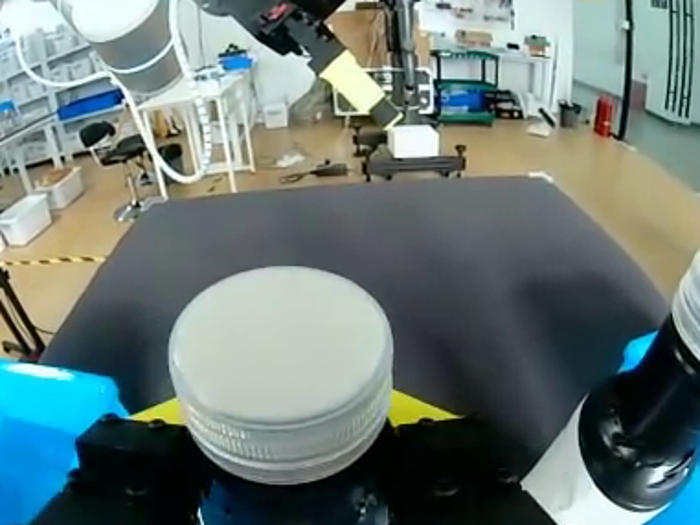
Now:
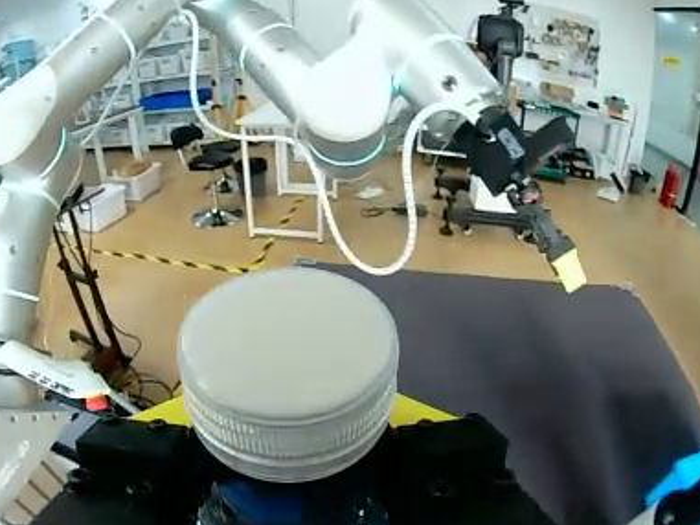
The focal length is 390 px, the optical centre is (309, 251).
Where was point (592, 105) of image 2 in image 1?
[512, 46]
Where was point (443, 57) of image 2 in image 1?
out of view
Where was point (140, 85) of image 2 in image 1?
[56, 95]
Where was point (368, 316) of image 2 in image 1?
moved
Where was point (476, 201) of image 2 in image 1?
[395, 150]
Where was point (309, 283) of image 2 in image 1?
moved
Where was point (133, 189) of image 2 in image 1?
[55, 197]
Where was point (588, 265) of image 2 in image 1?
hidden
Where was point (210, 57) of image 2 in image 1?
hidden
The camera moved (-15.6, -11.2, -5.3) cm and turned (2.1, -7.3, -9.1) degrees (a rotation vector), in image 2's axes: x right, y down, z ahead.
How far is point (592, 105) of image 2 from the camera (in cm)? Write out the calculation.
In image 1: (512, 46)
Lens distortion: too large to triangulate
Depth by eye ≈ 336.6 cm
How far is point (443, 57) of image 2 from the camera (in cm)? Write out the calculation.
In image 1: out of view, so can't triangulate
Depth by eye ≈ 33.8 cm
